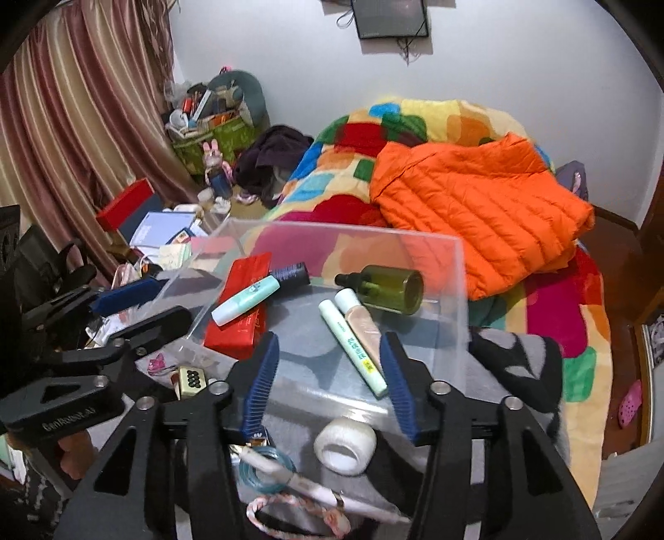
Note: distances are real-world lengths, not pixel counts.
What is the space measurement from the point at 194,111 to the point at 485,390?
82.31 inches

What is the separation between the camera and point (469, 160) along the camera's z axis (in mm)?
418

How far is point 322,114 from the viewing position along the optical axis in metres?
1.48

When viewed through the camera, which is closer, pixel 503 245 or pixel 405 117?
pixel 503 245

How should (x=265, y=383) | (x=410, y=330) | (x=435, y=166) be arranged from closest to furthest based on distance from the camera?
(x=265, y=383) → (x=410, y=330) → (x=435, y=166)

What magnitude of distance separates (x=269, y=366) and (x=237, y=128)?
5.841 feet

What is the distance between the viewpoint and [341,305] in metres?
0.24

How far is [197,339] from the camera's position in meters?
0.25

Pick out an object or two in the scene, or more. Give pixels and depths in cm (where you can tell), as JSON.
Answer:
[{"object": "beige tube", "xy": [361, 322], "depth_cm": 22.5}, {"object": "bracelet", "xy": [290, 510]}, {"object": "green glass bottle", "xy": [386, 286]}, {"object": "pale green tube", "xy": [353, 347], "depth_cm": 20.8}]

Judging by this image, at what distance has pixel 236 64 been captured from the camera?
4.211ft

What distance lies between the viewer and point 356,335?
21.4cm

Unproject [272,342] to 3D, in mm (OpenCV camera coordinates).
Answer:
(-24, 29, 108)

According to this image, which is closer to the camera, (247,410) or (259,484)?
(247,410)

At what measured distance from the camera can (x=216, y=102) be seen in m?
1.36

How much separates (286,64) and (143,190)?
1196 mm

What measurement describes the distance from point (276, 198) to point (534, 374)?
936 millimetres

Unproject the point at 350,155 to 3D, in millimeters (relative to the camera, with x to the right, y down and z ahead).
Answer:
(68, -332, 656)

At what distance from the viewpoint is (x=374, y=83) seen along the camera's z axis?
1210 mm
